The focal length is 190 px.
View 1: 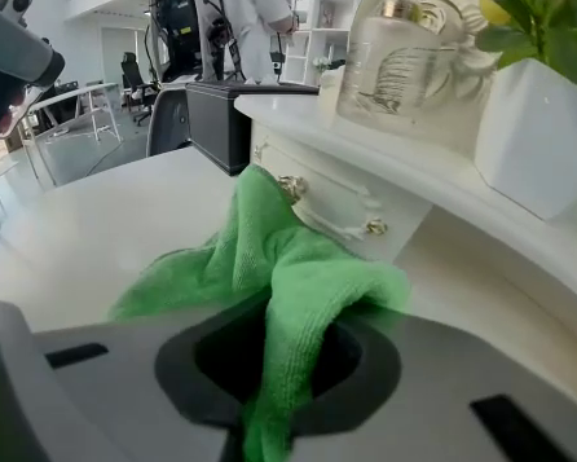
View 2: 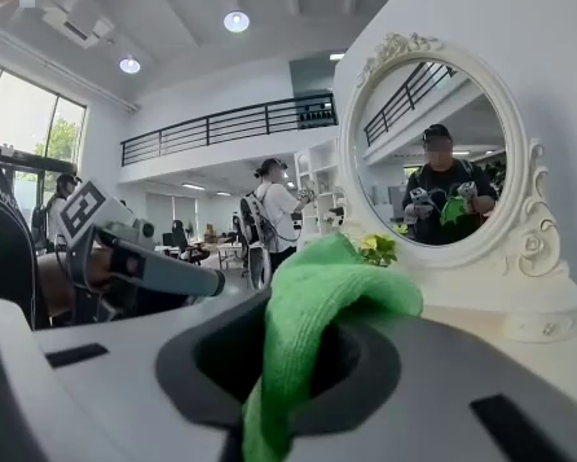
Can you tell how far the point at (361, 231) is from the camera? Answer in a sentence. The point at (361, 231) is at a depth of 25.3 inches.
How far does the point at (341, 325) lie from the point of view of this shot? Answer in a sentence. In this image, the depth of the point at (341, 325) is roughly 3.1 inches.
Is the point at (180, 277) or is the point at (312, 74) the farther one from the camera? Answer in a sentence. Between the point at (180, 277) and the point at (312, 74), the object deeper in the scene is the point at (312, 74).
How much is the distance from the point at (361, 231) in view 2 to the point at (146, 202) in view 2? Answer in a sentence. As the crow flies, the point at (361, 231) in view 2 to the point at (146, 202) in view 2 is 234.8 inches.
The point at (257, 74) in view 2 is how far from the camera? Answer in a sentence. From the lens, the point at (257, 74) in view 2 is about 146.6 inches away.
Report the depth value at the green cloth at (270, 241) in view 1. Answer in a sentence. The z-distance from the camera to the green cloth at (270, 241) in view 1 is 4.7 inches.
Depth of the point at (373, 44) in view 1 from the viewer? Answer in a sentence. Seen from the camera, the point at (373, 44) in view 1 lies at a depth of 3.4 inches.
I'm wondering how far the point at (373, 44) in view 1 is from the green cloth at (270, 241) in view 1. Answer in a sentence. The vector from the green cloth at (270, 241) in view 1 to the point at (373, 44) in view 1 has a length of 5.8 inches.
